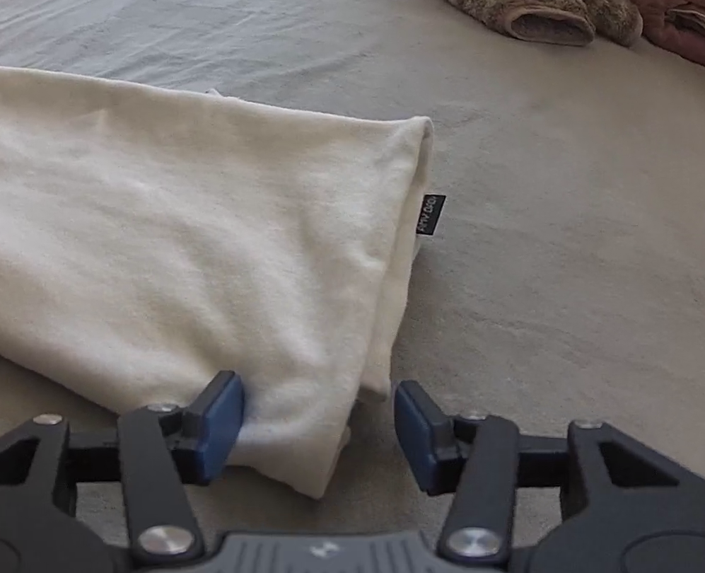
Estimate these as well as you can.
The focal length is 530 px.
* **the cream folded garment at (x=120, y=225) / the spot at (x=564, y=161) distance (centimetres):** 25.9
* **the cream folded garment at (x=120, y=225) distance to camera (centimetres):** 19.3
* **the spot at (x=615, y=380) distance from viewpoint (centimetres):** 19.2
